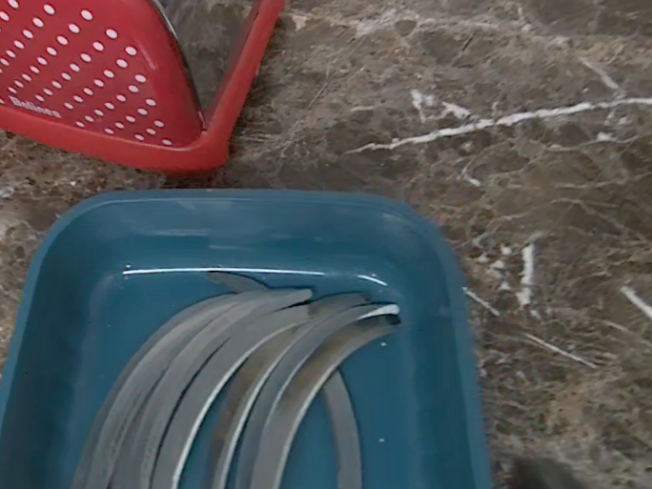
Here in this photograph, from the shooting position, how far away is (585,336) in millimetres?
436

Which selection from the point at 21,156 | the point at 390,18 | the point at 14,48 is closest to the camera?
the point at 14,48

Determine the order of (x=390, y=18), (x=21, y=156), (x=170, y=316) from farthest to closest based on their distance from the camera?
(x=390, y=18) → (x=21, y=156) → (x=170, y=316)

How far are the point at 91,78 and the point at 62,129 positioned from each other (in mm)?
91

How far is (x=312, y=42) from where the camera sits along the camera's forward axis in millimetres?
520

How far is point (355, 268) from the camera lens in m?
0.436

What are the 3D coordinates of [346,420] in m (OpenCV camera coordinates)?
(0.008, 0.093, 0.402)

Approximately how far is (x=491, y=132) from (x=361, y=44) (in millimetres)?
119

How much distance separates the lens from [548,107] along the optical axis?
49.8cm

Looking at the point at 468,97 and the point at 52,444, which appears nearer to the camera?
the point at 52,444

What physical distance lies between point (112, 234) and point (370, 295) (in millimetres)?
172

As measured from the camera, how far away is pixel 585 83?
505mm

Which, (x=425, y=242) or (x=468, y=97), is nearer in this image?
(x=425, y=242)

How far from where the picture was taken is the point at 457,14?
531 mm

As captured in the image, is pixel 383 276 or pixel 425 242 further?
pixel 383 276

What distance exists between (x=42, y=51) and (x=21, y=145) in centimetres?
14.3

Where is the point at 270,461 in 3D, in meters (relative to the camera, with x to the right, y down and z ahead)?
(-0.034, 0.110, 0.378)

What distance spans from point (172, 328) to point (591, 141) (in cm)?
31.4

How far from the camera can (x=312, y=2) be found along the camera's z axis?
536mm

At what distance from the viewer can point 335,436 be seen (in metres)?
0.399

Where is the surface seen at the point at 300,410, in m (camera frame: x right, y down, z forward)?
(-0.018, 0.087, 0.394)

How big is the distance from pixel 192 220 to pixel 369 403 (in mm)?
147

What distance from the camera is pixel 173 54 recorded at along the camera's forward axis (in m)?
0.360
